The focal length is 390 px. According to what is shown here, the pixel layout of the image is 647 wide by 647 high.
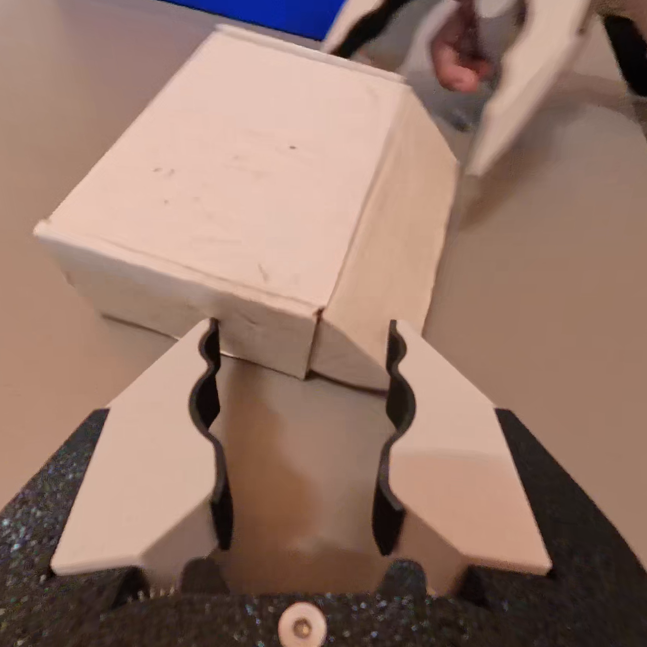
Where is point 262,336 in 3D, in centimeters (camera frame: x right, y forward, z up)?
(-2.4, 15.0, -0.6)

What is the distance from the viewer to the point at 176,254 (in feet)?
0.447

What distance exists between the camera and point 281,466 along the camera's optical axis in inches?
6.07

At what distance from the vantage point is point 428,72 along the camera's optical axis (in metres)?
0.329

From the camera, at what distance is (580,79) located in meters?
0.348

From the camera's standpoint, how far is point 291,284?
0.449 feet

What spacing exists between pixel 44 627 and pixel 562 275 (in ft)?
0.853

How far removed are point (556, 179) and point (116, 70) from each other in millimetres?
307

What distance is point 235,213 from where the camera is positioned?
15.0cm

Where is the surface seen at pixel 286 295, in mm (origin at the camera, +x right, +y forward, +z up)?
(-13, 134, 9)

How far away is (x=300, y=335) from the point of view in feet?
0.465

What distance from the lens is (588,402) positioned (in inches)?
7.42

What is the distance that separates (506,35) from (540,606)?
28.6 cm

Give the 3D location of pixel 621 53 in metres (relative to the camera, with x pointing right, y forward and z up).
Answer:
(0.536, 0.791, 0.482)

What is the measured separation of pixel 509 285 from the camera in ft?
0.728
